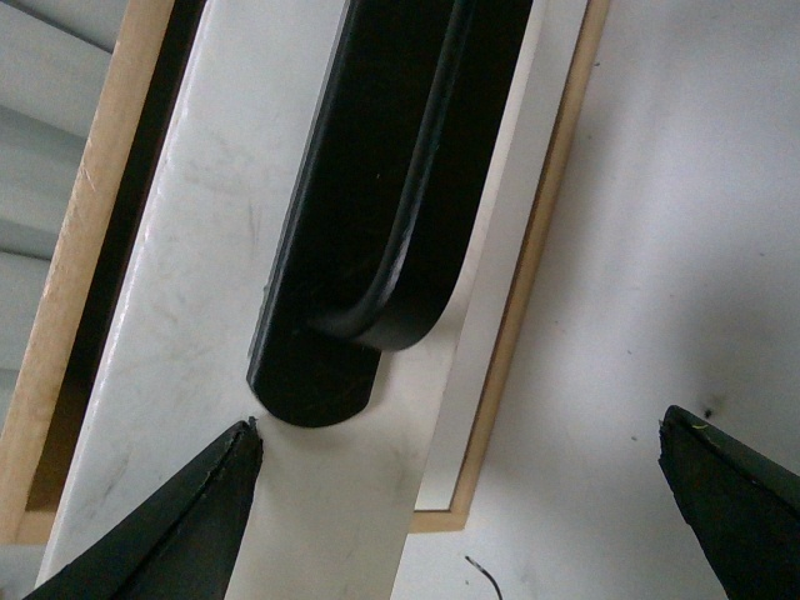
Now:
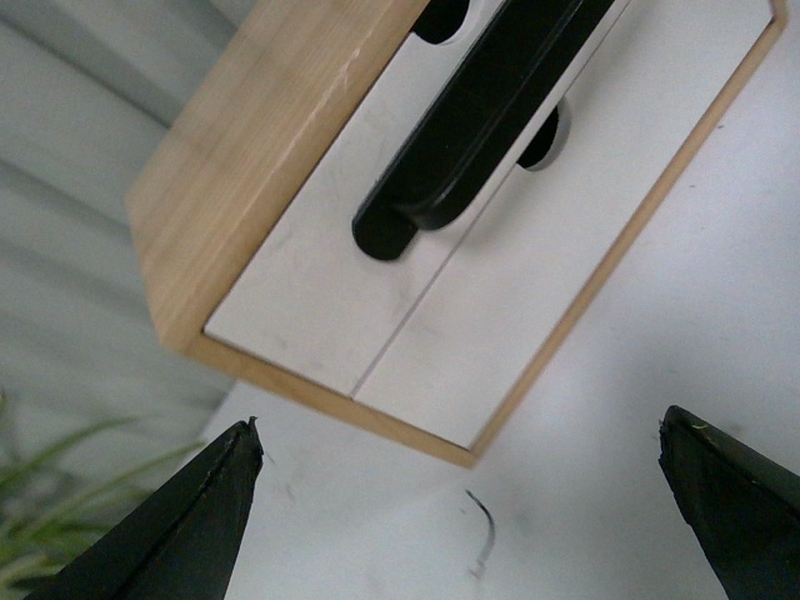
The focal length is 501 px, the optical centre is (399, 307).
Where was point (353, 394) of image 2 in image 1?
hidden
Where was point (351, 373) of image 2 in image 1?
hidden
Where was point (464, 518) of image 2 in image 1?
[470, 591]
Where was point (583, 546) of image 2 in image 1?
[598, 596]
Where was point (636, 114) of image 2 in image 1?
hidden
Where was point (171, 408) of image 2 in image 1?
hidden
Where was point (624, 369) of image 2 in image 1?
[581, 365]
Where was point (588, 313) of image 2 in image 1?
[528, 313]
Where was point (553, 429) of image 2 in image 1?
[530, 458]
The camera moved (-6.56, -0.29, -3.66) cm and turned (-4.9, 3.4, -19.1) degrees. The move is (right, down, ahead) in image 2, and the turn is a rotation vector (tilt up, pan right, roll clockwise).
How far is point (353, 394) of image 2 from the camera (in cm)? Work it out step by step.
Same point in image 1: hidden, so can't triangulate
Depth by eye ≈ 23.3 cm
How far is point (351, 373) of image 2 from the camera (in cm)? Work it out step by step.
Same point in image 1: hidden, so can't triangulate
Depth by eye ≈ 22.8 cm
